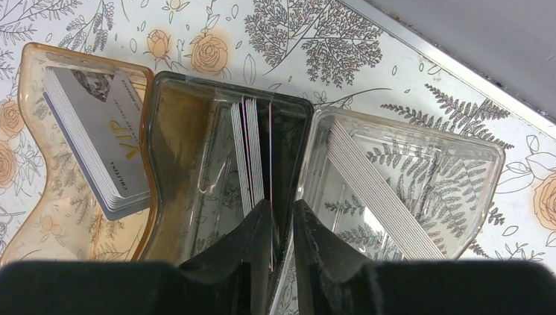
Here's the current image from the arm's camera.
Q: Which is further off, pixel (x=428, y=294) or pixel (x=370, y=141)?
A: Probably pixel (x=370, y=141).
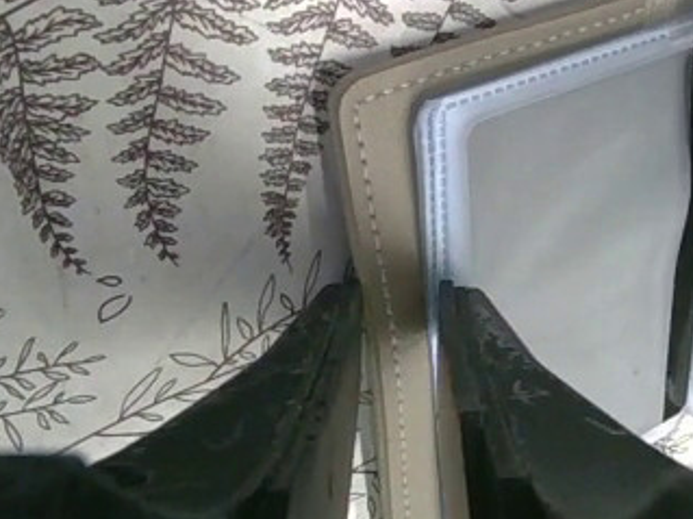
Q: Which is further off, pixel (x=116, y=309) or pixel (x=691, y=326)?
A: Probably pixel (x=691, y=326).
